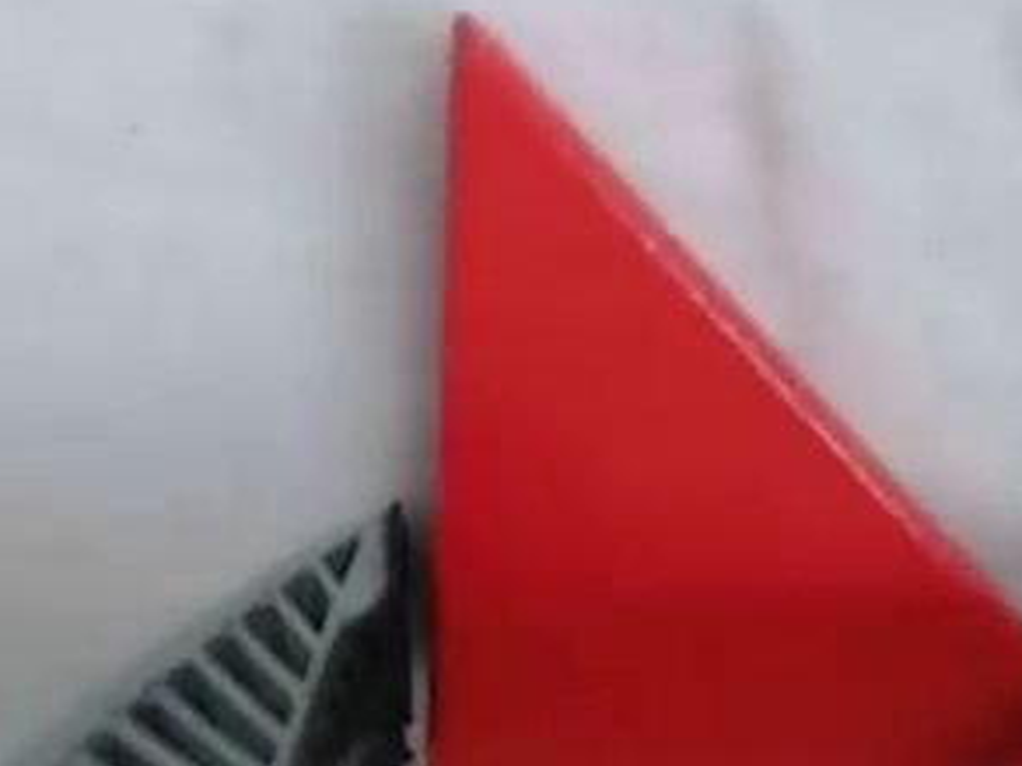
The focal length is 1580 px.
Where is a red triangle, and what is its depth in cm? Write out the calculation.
Location: (736, 694)
Edge pixels: (438, 575), (990, 592)
Apparent size = sqrt((990 - 438)**2 + (592 - 575)**2) = 552 px
True size ~ 3.8 cm
Distance from the camera = focal length * true size / apparent size = 1580 * 3.8 / 552 = 10.9 cm
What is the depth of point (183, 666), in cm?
10.1
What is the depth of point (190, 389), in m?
0.11
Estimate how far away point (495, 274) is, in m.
0.10
